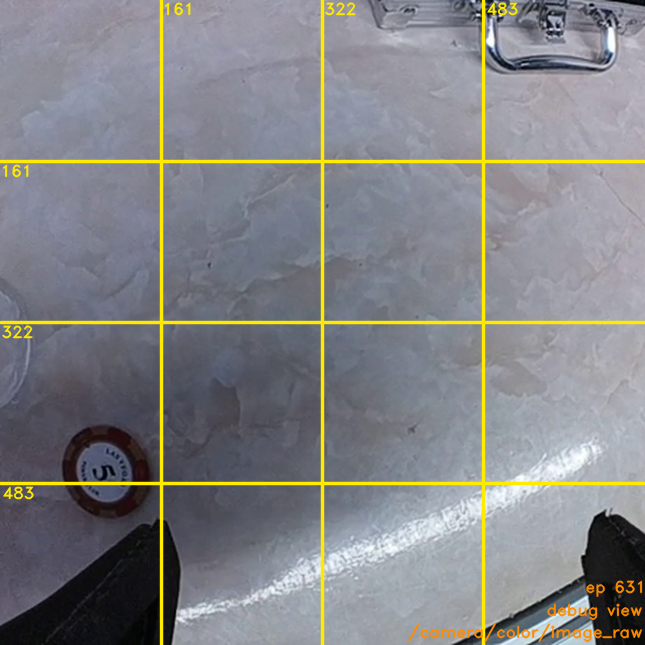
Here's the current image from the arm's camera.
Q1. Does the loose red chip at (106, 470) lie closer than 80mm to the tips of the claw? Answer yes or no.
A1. no

